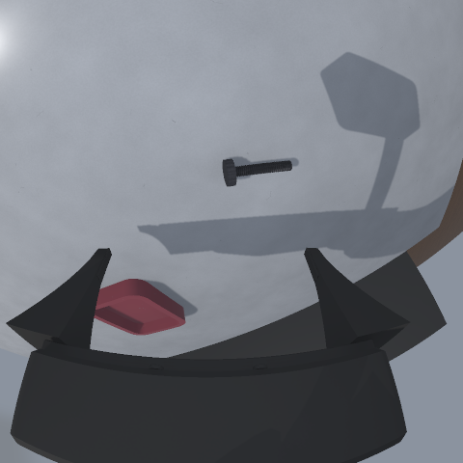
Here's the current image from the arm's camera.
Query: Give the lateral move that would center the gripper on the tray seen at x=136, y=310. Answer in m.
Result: 0.076 metres to the left
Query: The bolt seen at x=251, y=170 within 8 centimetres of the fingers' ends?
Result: yes
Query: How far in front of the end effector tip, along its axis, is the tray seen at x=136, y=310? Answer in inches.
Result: ~1.3 inches
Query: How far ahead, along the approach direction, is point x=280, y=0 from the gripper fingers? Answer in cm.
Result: ~2.2 centimetres
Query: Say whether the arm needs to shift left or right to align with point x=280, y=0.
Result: right
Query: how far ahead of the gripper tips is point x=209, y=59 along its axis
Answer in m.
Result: ~0.021 metres
